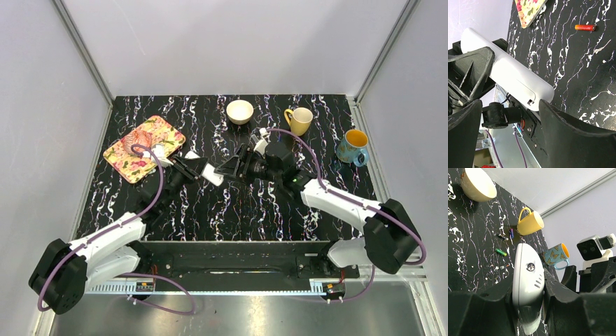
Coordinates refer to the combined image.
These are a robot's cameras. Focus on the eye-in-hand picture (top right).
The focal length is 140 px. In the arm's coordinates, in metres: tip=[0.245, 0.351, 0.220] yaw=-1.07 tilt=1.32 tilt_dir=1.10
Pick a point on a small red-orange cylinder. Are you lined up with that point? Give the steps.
Small red-orange cylinder: at (584, 27)
Going straight down, the gripper lands at: (529, 102)
Offset right in the picture: about -0.048 m, ignoring height (the point only appears right of the landing spot because of the viewpoint)
Offset up in the picture: about 0.145 m
Picture right, in the arm's axes = (cos(yaw), sin(yaw)) = (cos(-1.07), sin(-1.07)) = (0.480, -0.877)
Picture up, in the arm's axes = (-sin(yaw), cos(yaw)) = (0.877, 0.480)
Move = offset right * picture right + offset up * picture up = -0.048 * (0.480, -0.877) + 0.145 * (0.877, 0.480) = (0.104, 0.112) m
Target = tip + move = (0.245, 0.351) + (0.104, 0.112) = (0.349, 0.463) m
Distance to move = sqrt(0.104^2 + 0.112^2) = 0.153 m
Lined up (within 0.02 m)? 0.153 >= 0.02, so no
